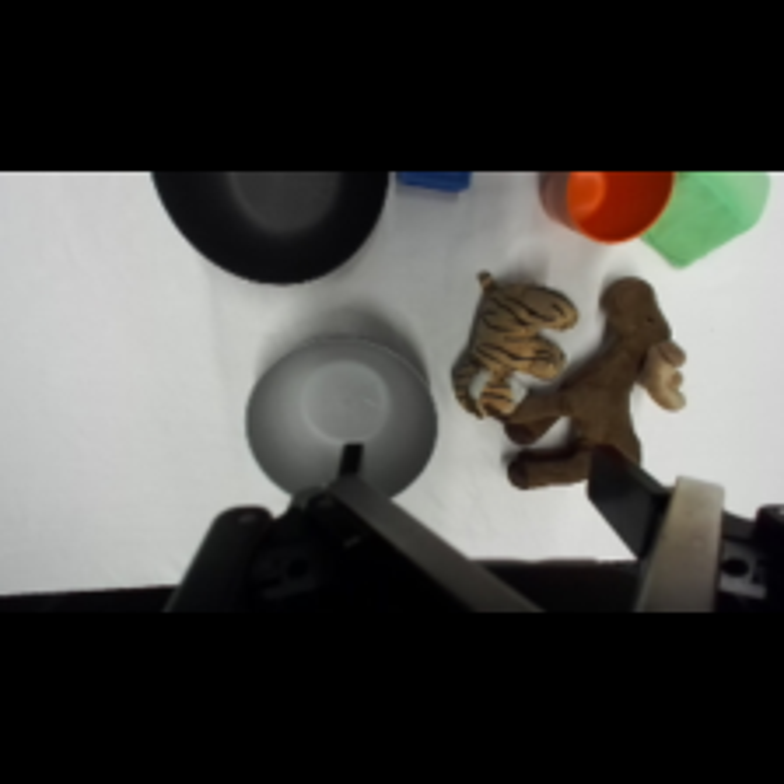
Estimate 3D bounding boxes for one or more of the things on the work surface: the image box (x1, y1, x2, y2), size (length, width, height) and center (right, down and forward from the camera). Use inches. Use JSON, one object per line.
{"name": "tiger plush toy", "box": [455, 273, 578, 420], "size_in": [4.9, 3.1, 3.0], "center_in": [4.3, -1.4, 15.5]}
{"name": "brown moose plush toy", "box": [497, 280, 686, 490], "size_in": [8.8, 4.6, 2.5], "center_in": [8.0, 0.5, 16.5]}
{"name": "gray bowl", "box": [248, 340, 438, 497], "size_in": [6.9, 6.0, 1.8], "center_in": [-1.9, 1.0, 16.8]}

